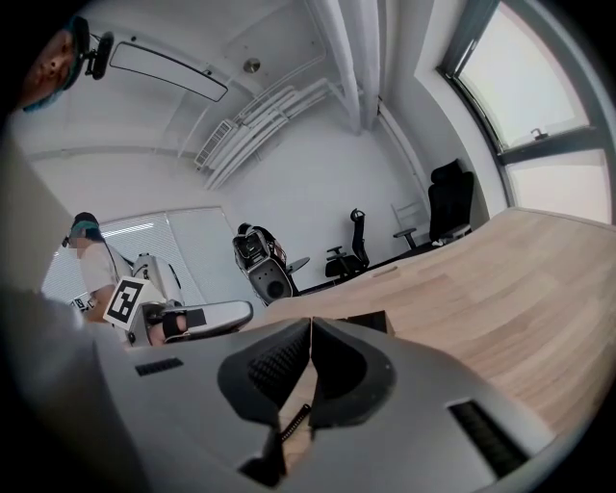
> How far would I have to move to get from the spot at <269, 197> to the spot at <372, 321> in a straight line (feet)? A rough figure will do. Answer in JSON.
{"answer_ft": 9}
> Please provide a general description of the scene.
The photo shows a wide, distorted view of a room with pale walls, exposed pipes near the ceiling and a window on the right. A dark-tipped gripper is in the foreground beside a light surface, with black office chairs beyond it. People wearing head coverings are visible on the left, near a black-and-white square marker.
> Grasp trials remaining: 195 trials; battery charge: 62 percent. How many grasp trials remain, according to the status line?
195 trials
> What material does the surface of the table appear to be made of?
The surface of the table appears to be made of wood.
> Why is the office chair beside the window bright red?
The office chair beside the window is not red; it is black.
